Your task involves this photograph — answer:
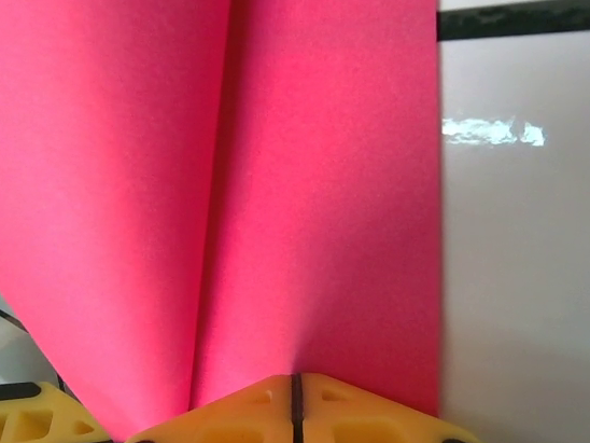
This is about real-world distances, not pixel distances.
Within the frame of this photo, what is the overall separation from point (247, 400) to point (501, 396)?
0.141 feet

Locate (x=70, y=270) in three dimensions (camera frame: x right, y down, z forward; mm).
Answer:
(-46, 10, 87)

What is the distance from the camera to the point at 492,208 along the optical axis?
63mm

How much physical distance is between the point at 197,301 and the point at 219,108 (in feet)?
0.141

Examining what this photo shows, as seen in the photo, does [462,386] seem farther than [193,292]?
No

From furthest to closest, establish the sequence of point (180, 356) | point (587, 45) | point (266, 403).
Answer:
1. point (180, 356)
2. point (266, 403)
3. point (587, 45)

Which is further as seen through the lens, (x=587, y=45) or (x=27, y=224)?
(x=27, y=224)

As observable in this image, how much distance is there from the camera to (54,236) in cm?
8.6

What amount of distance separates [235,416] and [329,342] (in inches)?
0.89

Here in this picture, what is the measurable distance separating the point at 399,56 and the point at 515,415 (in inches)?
2.34

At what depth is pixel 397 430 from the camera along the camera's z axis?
0.066 m

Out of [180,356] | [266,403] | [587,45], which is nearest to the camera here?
[587,45]

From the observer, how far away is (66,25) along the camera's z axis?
0.229 ft

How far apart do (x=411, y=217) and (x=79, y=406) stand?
126 mm

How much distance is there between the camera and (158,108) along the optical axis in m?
0.073

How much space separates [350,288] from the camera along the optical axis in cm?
7.7

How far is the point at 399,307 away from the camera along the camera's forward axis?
2.86 inches

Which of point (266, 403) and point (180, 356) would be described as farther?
point (180, 356)

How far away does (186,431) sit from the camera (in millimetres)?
65

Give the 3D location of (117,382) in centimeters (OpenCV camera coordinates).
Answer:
(-4.2, 3.8, 9.9)

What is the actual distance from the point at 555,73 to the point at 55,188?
85 mm

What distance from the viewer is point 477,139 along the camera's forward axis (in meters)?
0.062

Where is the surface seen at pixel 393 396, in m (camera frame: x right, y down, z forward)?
(0.018, 0.032, 0.077)
